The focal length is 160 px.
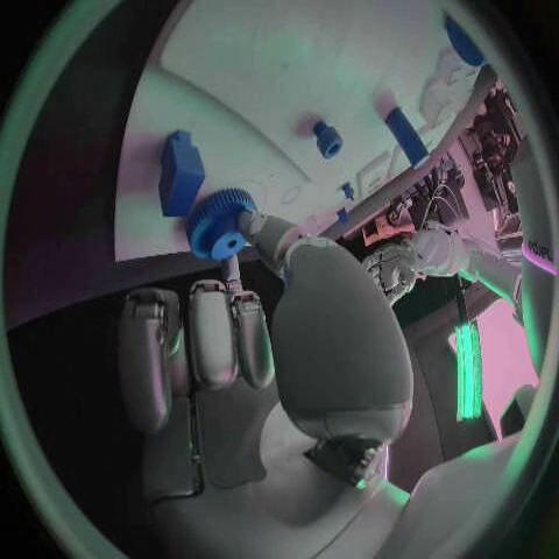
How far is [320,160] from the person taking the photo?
10.1 centimetres

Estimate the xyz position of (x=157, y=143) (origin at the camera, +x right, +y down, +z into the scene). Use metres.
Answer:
(-0.053, -0.049, 0.049)

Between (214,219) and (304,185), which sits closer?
(214,219)

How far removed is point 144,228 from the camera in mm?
84

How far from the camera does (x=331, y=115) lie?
0.223 feet

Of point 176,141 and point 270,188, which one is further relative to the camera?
point 270,188

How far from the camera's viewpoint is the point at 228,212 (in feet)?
0.363

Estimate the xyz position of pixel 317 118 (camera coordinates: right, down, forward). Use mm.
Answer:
(23, -70, 67)

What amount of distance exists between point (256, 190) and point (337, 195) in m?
0.150

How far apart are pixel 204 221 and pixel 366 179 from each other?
21.6cm

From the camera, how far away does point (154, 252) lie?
107 millimetres

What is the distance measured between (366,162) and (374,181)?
6.6 cm

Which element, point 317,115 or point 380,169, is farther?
point 380,169

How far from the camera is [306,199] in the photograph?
0.182m

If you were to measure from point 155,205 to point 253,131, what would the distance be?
6.8 centimetres

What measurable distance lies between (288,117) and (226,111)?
1.15 inches

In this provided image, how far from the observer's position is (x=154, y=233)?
9.3 cm

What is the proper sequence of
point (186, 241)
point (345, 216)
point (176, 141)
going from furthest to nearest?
point (345, 216) → point (186, 241) → point (176, 141)

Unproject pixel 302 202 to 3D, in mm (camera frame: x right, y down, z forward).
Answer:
(33, -75, 182)

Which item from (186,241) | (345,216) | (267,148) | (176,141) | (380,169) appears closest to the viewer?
(176,141)

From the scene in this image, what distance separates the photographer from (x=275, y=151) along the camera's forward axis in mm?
93

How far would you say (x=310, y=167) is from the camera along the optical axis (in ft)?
0.335

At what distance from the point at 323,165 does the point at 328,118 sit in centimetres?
4.1
